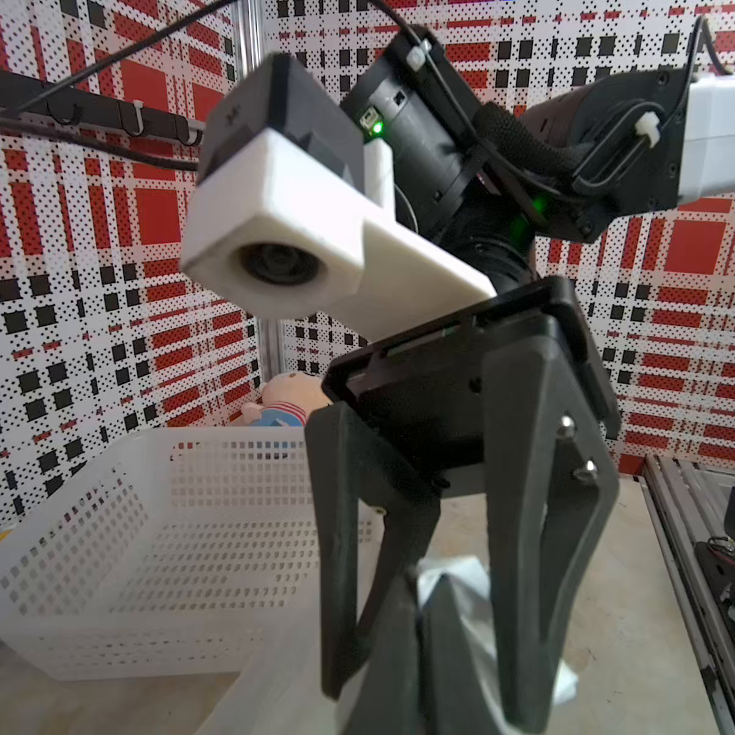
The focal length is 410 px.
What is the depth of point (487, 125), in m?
0.181
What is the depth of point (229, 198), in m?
0.090
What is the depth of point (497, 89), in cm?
62.1
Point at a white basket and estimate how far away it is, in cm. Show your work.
Pixel: (147, 575)
Edges: (121, 439), (133, 675)
Span in pixels = √((133 - 121)² + (675 - 439)²) = 236 px
Real span ≈ 23.9 cm
Distance = focal length · real span / span in pixels = 410 · 23.9 / 236 = 41.5 cm
